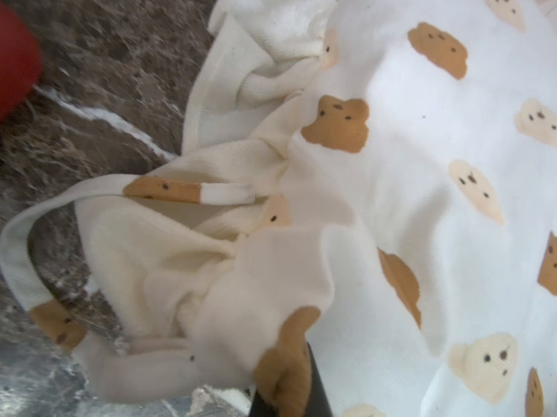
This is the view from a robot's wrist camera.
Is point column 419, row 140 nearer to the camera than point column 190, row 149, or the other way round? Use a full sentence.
Looking at point column 190, row 149 and point column 419, row 140, the camera sits closer to point column 419, row 140.
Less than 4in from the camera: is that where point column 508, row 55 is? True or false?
false
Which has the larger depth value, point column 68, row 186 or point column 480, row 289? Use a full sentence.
Of point column 68, row 186 and point column 480, row 289, the more remote from the camera is point column 68, row 186.
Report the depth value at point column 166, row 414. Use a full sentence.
In this image, the depth of point column 166, row 414 is roughly 6.2in.
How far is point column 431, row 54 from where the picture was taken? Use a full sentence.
The distance from the camera to point column 431, row 54 is 6.0in.
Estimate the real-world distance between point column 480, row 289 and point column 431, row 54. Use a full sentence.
The straight-line distance between point column 480, row 289 and point column 431, row 54 is 5.1in.
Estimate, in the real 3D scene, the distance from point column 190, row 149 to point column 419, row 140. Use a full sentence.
distance from point column 190, row 149 to point column 419, row 140 is roughly 5.6in
